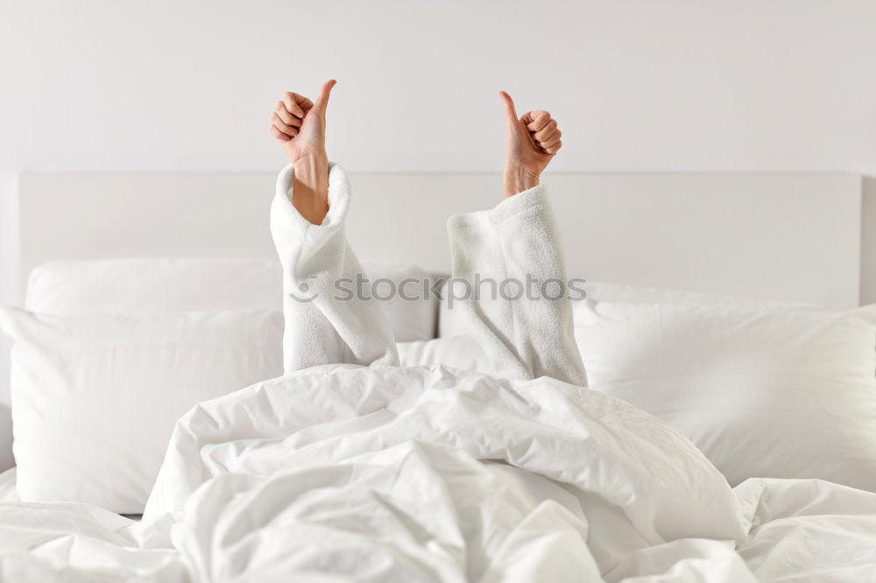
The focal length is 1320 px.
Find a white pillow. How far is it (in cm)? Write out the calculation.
Pixel: (201, 289)
Opposite edges: (29, 282), (435, 299)
Apparent span = sqrt((435 - 29)**2 + (299 - 282)**2) = 406 px
True span ~ 77.8 cm
Depth = focal length * true span / apparent span = 1320 * 77.8 / 406 = 252.9 cm
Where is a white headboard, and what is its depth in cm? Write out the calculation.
Pixel: (412, 222)
Opposite edges: (25, 210), (859, 235)
Apparent span = sqrt((859 - 25)**2 + (235 - 210)**2) = 834 px
True span ~ 170.6 cm
Depth = focal length * true span / apparent span = 1320 * 170.6 / 834 = 270.0 cm
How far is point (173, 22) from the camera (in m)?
2.768
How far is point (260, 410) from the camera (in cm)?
190.6
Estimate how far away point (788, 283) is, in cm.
268.5
